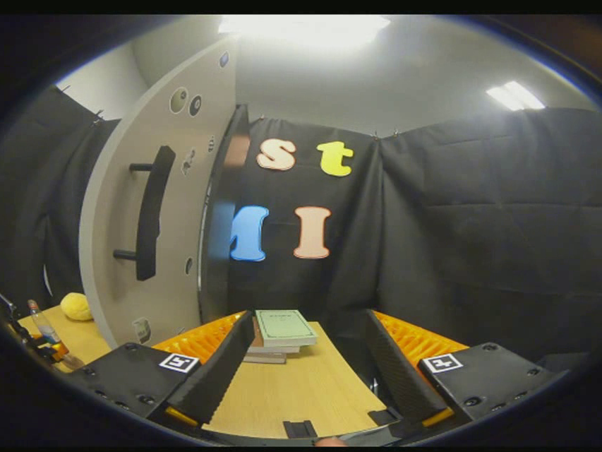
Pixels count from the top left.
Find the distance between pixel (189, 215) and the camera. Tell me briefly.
Its depth is about 36.9 cm.

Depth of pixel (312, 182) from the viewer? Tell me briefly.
104.6 cm, roughly.

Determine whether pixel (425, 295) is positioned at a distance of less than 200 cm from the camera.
yes

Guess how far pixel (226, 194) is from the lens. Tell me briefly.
I'd estimate 55.6 cm.

